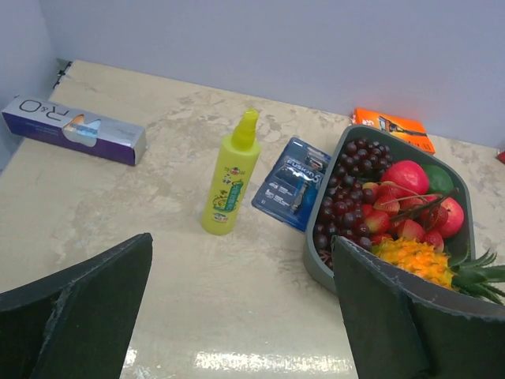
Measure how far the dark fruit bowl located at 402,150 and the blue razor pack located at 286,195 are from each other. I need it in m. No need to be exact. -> About 0.26 meters, straight-line.
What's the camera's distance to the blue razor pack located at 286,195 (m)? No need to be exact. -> Close to 0.52 meters.
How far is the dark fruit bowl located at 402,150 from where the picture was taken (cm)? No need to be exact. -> Close to 60 centimeters.
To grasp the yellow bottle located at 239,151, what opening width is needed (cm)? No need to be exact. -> 4 centimeters or so.
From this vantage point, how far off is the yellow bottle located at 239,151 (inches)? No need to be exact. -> That's 13 inches.
